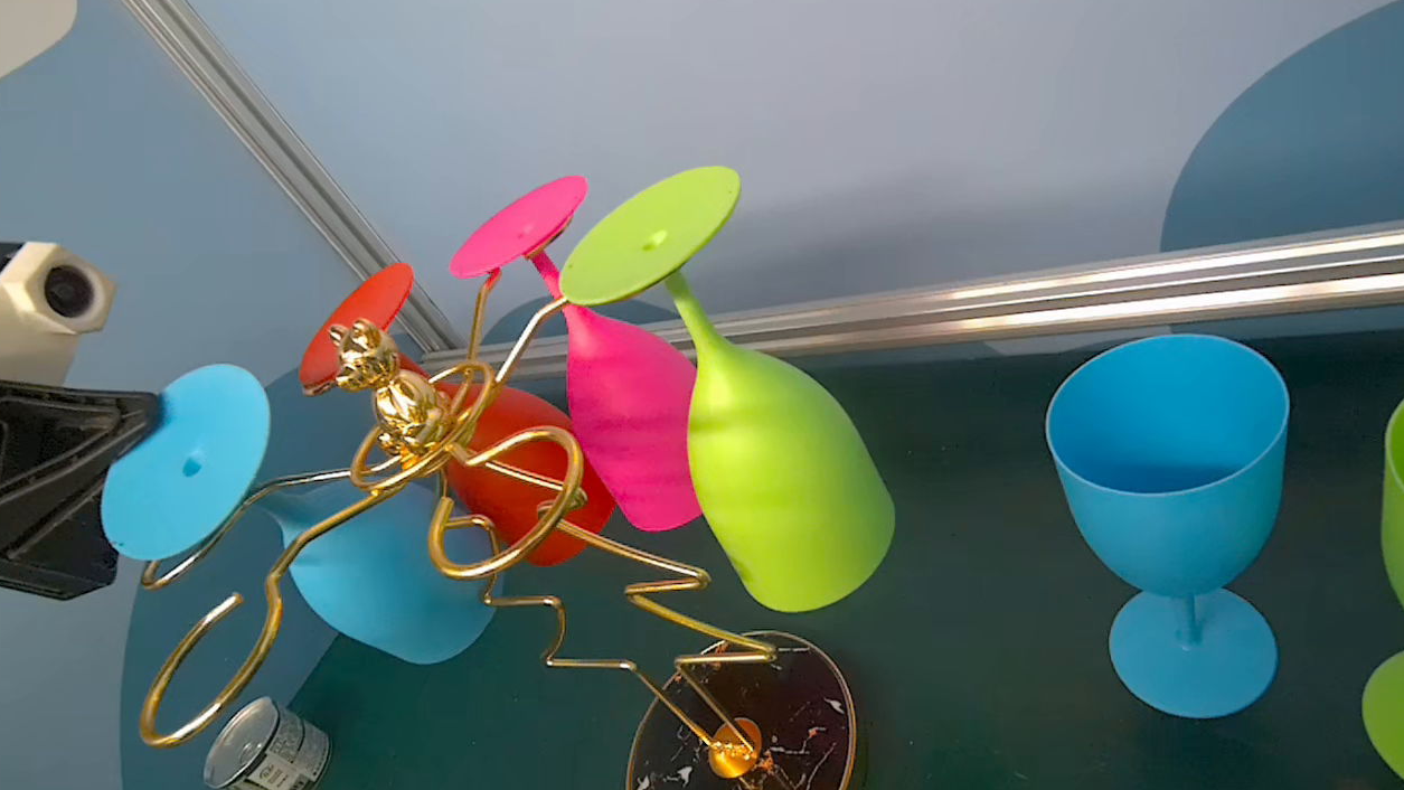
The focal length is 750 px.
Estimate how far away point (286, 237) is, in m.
0.812
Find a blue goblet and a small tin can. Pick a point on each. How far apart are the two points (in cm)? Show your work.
Blue goblet: pixel (1168, 416), depth ≈ 34.0 cm
Small tin can: pixel (265, 762), depth ≈ 62.9 cm
Difference in the image plane ≈ 63.3 cm
Depth difference = 62.9 − 34.0 = 28.9 cm
Distance = √(difference in the image plane² + depth difference²) = √(63.3² + 28.9²) = 69.6 cm
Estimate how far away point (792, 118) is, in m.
0.541
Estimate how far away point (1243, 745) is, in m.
0.358
